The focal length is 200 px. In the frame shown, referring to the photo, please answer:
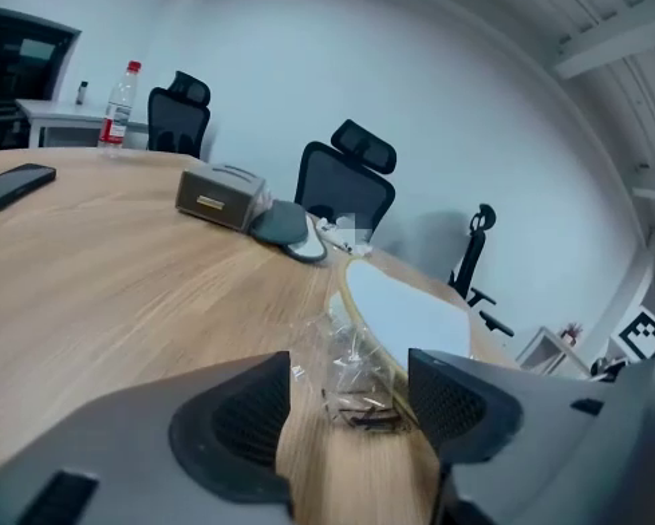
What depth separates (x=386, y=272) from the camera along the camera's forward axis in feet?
1.69

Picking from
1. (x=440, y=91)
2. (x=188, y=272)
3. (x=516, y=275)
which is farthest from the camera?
(x=516, y=275)

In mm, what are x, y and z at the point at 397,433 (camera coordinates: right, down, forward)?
(55, 144, 135)

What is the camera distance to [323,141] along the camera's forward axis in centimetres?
131.4

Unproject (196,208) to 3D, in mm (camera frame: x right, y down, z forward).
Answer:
(-210, -84, 290)

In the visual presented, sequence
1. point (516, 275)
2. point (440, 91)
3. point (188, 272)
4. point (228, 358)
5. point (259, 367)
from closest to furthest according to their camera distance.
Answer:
point (259, 367) < point (228, 358) < point (188, 272) < point (440, 91) < point (516, 275)

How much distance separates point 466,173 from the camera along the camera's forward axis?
1.22 m

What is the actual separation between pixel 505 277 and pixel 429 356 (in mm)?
2064

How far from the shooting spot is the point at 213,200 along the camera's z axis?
0.955 feet

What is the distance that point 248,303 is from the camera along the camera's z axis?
0.667 ft

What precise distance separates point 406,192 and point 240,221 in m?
1.32

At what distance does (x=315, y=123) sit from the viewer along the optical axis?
1.27 metres

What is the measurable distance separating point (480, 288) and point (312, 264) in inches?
70.97

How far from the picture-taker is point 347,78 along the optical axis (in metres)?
1.12

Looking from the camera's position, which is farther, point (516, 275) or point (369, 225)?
point (516, 275)

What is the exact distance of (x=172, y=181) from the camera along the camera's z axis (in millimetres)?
378

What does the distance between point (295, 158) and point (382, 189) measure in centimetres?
74.4

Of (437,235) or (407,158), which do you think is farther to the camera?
(437,235)

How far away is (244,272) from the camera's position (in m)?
0.24

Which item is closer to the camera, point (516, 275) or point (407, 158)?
point (407, 158)

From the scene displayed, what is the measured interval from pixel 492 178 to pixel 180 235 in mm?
1836

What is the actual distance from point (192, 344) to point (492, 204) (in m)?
1.86

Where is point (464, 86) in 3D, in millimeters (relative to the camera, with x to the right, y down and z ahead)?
(973, -1296, 984)
